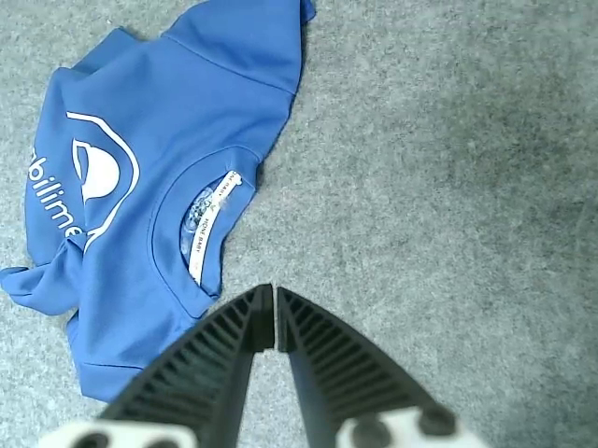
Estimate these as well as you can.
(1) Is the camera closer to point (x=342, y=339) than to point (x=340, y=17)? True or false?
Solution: True
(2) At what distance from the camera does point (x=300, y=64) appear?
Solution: 269 mm
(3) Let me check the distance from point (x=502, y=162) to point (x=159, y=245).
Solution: 219 mm
